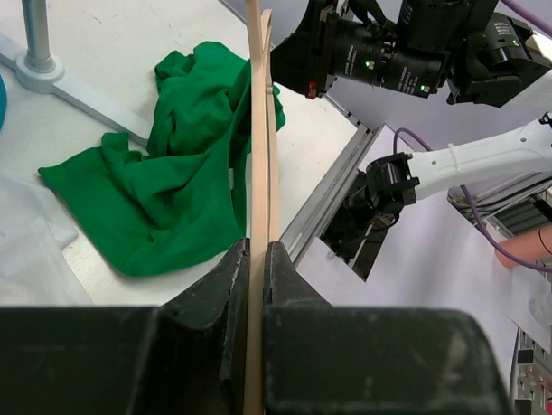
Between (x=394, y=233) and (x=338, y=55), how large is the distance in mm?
443

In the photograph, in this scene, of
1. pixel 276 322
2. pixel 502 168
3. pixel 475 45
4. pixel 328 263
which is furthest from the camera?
pixel 328 263

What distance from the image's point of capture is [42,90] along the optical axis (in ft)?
1.59

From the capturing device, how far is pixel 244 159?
18.46 inches

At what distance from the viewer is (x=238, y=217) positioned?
50.7cm

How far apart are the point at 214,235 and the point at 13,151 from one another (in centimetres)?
27.4

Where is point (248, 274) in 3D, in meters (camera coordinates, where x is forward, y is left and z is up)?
(0.117, 0.009, -0.022)

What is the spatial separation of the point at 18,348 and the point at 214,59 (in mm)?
576

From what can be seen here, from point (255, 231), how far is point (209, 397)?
0.250 feet

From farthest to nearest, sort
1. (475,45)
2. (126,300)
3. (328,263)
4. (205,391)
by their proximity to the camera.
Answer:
(328,263) > (126,300) > (475,45) > (205,391)

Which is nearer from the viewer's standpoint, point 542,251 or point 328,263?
point 328,263

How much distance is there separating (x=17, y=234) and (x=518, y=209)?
1.01 m

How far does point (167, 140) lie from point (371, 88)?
0.52 meters

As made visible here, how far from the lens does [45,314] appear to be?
34 mm

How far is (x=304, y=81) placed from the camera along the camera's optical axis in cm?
40.4

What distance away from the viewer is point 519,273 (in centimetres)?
86.1

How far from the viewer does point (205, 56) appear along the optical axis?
21.54 inches

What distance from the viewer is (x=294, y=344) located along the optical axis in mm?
32

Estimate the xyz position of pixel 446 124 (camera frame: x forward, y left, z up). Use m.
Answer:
(0.785, -0.379, 0.184)

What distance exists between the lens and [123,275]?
0.44 metres

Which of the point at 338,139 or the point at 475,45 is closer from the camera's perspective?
the point at 475,45

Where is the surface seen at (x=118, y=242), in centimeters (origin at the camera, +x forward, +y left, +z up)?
(44.7, 20.0, -4.5)
